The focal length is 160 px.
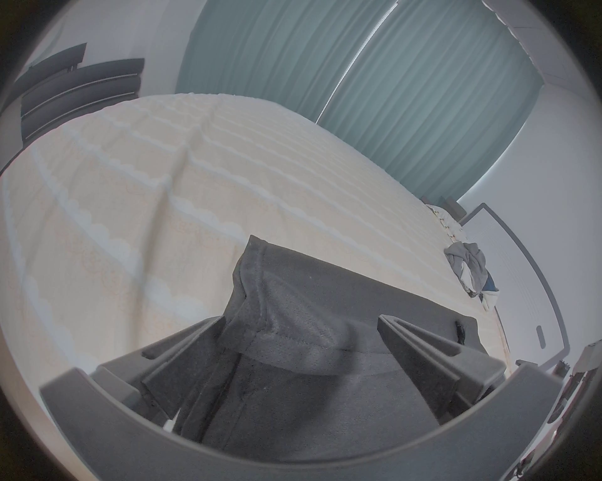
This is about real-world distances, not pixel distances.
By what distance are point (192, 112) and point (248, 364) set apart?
1.483 ft

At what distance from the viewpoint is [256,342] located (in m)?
0.09

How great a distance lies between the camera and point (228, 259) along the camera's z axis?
124 millimetres

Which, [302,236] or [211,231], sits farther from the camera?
[302,236]

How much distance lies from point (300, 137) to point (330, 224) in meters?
0.42

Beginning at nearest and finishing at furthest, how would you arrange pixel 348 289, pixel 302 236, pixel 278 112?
pixel 348 289
pixel 302 236
pixel 278 112

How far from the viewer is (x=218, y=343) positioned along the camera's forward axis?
0.257 feet

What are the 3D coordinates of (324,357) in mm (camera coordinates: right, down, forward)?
(17, 81, 97)

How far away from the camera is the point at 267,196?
0.20m

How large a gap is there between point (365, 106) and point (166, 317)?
165.6 cm

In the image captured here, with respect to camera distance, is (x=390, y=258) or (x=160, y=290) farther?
(x=390, y=258)

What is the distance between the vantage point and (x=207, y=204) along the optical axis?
0.14 m

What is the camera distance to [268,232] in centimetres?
16.3

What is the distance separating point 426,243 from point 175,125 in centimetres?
71.0

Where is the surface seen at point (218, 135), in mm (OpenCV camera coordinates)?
(-147, -187, 241)

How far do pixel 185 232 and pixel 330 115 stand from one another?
1.56 meters

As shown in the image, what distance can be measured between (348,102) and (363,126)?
24.1cm

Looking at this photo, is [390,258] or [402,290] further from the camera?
[390,258]

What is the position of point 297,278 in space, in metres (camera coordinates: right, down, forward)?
(-0.002, 0.032, 0.134)

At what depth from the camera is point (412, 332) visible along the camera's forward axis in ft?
0.20

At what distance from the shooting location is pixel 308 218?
8.32 inches

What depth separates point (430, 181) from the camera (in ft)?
4.39

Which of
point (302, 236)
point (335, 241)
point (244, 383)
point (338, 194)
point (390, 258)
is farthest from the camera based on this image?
point (338, 194)
